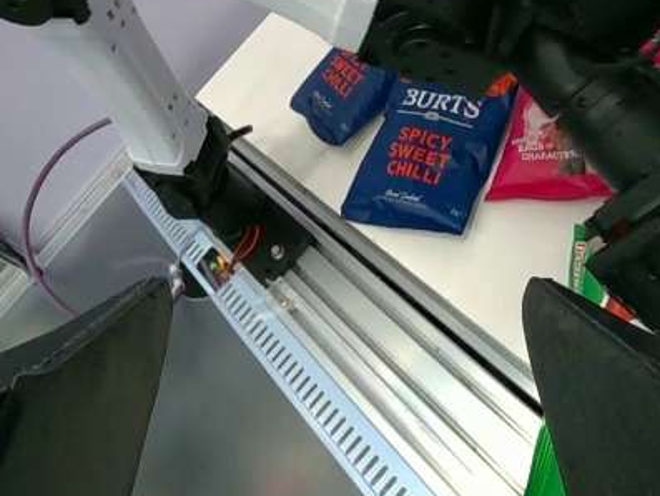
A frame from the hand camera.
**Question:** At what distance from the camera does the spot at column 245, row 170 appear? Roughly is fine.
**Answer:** Approx. 0.76 meters

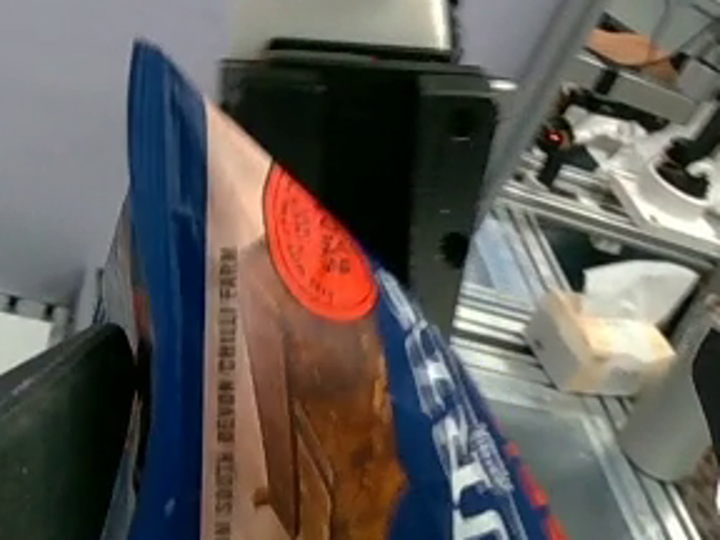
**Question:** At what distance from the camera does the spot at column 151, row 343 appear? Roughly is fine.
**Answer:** Approx. 0.13 meters

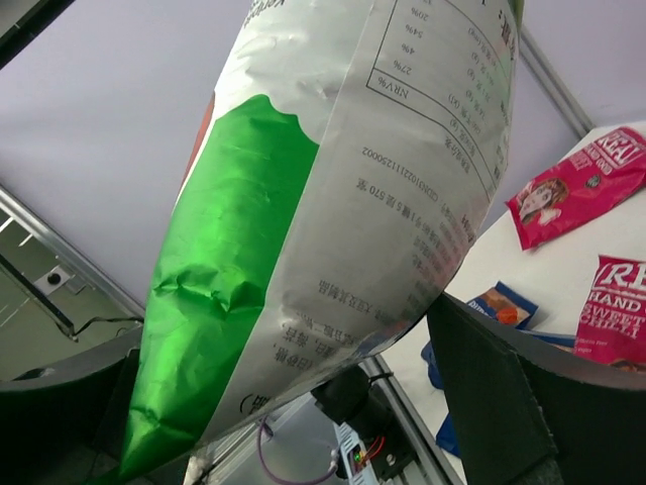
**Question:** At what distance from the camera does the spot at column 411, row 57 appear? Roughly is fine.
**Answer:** Approx. 0.10 meters

